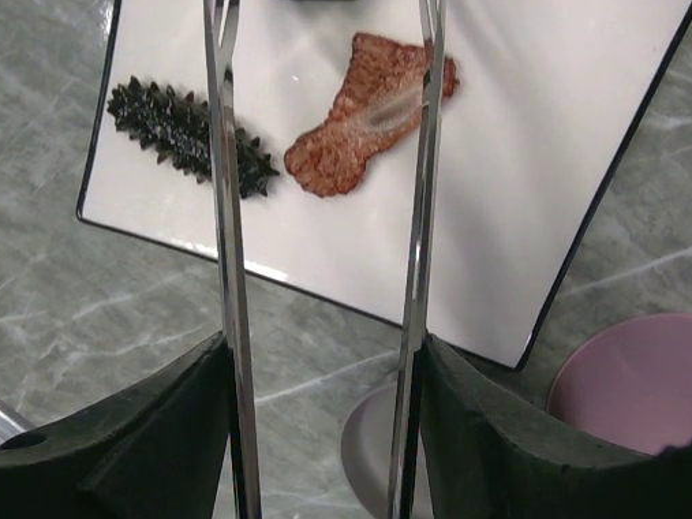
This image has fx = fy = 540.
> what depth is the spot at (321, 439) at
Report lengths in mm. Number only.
299
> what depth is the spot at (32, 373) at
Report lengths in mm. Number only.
309
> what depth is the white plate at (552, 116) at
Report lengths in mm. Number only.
219
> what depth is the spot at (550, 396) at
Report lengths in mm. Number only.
272
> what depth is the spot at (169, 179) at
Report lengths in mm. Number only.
242
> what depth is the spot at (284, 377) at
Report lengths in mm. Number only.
289
